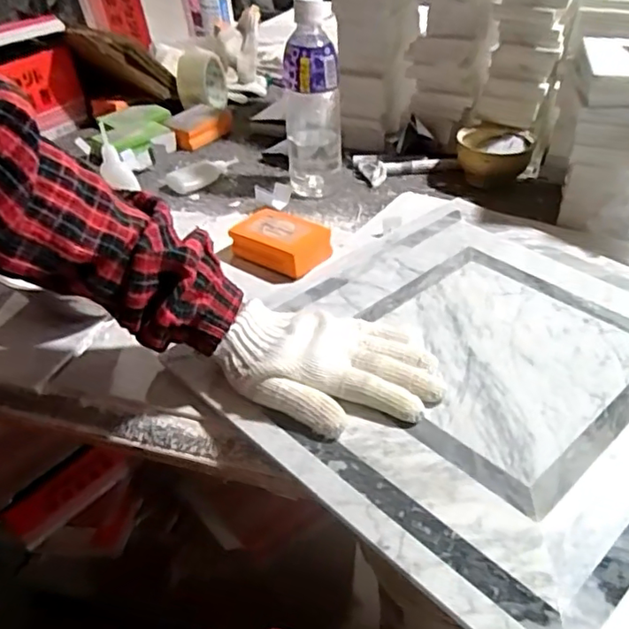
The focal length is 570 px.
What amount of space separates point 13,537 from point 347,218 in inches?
29.65

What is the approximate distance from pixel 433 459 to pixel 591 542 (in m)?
0.11

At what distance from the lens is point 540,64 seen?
71.5cm

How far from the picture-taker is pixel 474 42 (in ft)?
2.43

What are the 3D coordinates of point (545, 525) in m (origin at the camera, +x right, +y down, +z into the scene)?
(0.143, 0.131, 0.323)

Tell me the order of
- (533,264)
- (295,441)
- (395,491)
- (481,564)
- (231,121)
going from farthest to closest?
(231,121) → (533,264) → (295,441) → (395,491) → (481,564)

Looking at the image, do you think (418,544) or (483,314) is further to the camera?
(483,314)

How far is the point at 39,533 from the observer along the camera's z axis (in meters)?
0.95

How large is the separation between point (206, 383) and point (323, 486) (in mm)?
143

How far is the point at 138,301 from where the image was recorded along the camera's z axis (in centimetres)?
38.7

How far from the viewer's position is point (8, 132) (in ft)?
1.10

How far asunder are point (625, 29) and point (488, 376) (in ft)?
1.59

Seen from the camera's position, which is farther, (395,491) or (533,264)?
(533,264)

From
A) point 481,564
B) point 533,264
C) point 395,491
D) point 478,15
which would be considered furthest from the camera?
point 478,15

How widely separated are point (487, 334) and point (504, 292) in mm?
66

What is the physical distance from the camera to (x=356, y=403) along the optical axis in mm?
417

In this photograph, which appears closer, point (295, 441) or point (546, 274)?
point (295, 441)

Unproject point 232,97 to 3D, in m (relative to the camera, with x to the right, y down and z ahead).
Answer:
(-0.136, -0.364, 1.072)

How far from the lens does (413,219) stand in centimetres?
64.7

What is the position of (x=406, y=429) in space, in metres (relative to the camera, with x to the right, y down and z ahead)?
(0.067, 0.084, 0.399)

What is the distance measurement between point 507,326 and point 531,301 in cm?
4.4

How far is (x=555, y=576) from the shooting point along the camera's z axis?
29.8cm

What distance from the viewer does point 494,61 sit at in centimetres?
74.9
